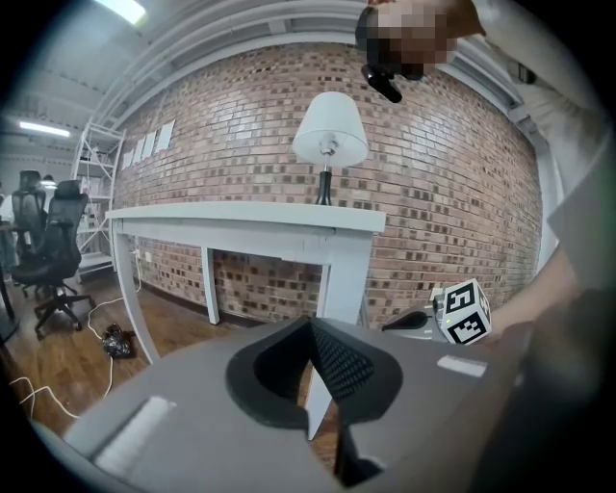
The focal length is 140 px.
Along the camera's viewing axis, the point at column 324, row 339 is 0.082 meters out.
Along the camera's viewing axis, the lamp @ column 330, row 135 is 0.295 meters out.
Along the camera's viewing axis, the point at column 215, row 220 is 0.192 meters out.
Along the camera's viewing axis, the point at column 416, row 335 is 0.205 meters out.
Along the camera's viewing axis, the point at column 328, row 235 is 0.181 meters out.
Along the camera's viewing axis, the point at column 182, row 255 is 0.896 meters out.
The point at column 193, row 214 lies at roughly 0.178 meters from the camera.
